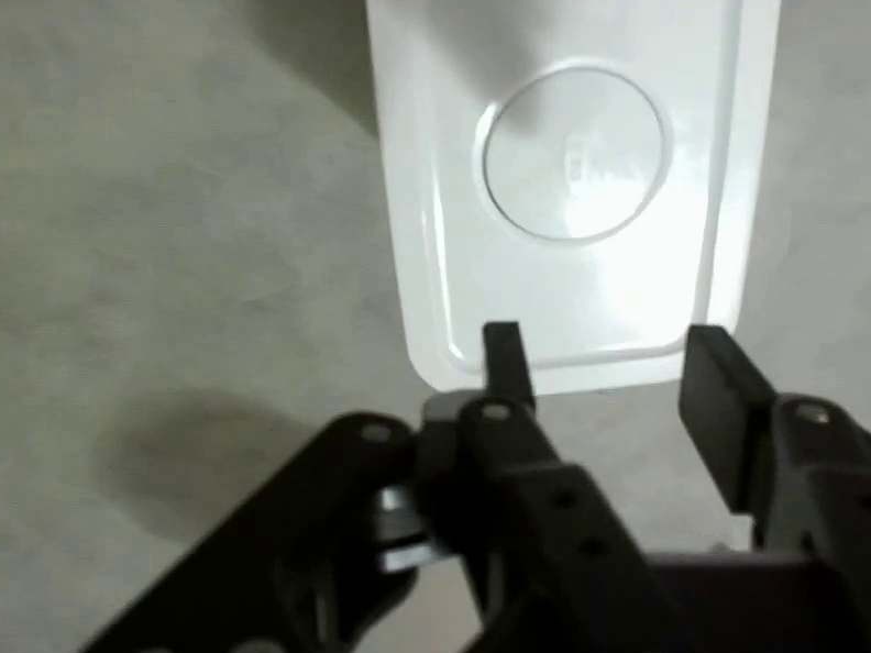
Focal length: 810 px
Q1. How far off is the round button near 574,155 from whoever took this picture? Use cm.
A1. About 22.7 centimeters

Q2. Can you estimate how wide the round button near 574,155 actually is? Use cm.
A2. About 5.2 centimeters

